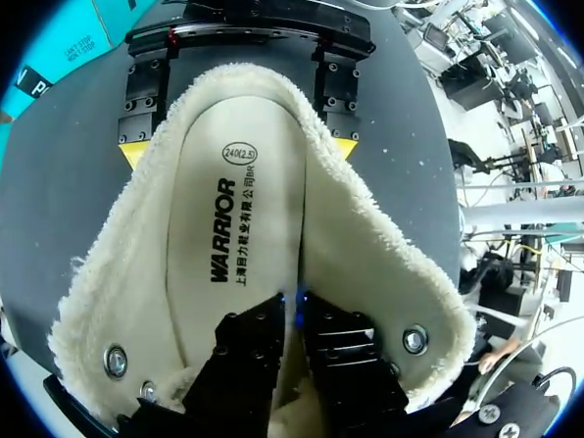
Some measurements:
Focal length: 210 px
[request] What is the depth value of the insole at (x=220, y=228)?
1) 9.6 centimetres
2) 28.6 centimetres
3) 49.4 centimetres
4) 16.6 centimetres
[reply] 1) 9.6 centimetres
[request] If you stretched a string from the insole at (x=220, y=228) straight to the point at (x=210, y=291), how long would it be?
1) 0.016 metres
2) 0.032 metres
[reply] 2) 0.032 metres
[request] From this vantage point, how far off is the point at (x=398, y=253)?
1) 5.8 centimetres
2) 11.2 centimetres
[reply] 1) 5.8 centimetres
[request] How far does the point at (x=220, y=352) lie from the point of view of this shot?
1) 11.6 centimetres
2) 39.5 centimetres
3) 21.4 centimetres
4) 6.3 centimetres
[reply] 4) 6.3 centimetres
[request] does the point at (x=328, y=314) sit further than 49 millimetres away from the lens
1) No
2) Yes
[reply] 2) Yes
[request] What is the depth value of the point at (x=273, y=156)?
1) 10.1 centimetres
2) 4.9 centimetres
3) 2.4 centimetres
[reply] 1) 10.1 centimetres
